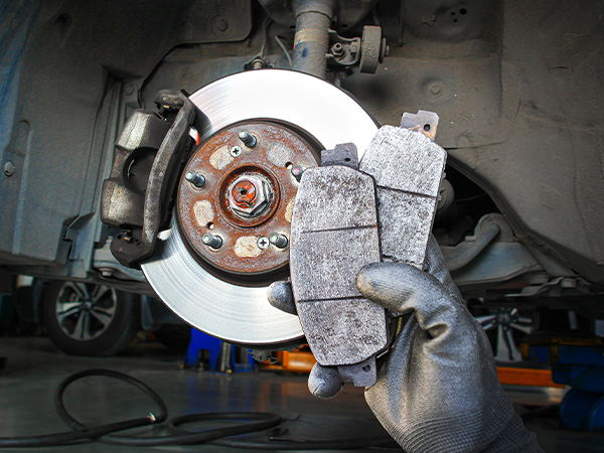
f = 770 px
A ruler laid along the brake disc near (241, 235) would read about 27.8 centimetres.
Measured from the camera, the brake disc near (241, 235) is 77.1 centimetres away.
